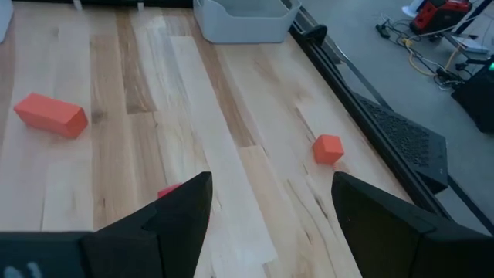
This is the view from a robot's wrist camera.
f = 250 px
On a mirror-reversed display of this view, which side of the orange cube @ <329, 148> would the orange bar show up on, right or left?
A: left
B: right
B
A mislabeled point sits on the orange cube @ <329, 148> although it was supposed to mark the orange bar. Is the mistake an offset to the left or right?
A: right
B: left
A
